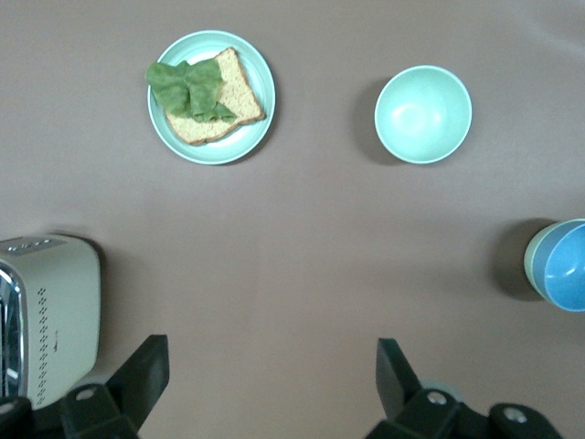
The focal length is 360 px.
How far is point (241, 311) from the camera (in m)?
0.60
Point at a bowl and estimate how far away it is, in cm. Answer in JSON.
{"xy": [423, 105], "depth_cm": 53.7}
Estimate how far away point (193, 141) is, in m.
0.56
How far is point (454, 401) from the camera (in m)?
0.10
